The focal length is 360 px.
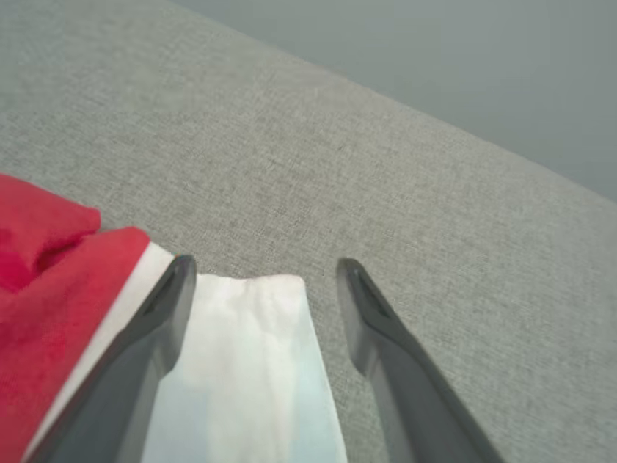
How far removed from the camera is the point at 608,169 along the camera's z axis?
0.45 metres

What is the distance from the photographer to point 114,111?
16.0cm

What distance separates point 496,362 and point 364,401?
0.06 meters

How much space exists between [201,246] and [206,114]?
7.5 centimetres

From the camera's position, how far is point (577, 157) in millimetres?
449

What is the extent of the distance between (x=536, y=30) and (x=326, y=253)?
1.131ft

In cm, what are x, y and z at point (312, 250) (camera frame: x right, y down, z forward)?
(0.1, 0.8, 15.7)

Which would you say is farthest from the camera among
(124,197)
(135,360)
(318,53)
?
(318,53)

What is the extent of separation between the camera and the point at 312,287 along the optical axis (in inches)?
5.84

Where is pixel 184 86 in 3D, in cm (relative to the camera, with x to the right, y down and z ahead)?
(-6.5, -7.7, 18.3)

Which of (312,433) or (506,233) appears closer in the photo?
(312,433)

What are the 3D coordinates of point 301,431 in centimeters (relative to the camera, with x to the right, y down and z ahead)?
(-0.2, 6.4, 11.5)

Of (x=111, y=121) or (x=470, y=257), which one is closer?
(x=111, y=121)

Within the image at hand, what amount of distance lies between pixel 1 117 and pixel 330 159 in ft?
0.51

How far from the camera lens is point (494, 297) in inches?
6.85

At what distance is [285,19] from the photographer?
1.405ft

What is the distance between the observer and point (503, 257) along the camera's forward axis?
0.19 metres

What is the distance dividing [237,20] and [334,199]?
38.5cm

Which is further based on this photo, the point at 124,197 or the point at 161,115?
the point at 161,115

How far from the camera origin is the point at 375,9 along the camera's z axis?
0.39 metres

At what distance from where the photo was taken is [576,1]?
1.081 feet

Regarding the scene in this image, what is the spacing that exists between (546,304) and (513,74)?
30.8 cm

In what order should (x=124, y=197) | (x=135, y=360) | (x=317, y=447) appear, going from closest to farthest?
1. (x=135, y=360)
2. (x=317, y=447)
3. (x=124, y=197)
